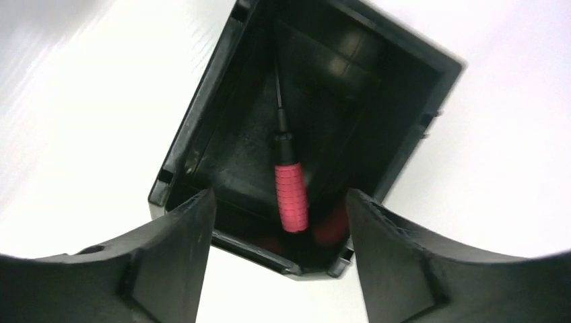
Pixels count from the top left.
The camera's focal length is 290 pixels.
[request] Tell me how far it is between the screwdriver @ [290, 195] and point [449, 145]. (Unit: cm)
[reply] 14.4
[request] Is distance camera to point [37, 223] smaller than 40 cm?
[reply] Yes.
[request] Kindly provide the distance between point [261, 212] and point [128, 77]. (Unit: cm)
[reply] 14.5
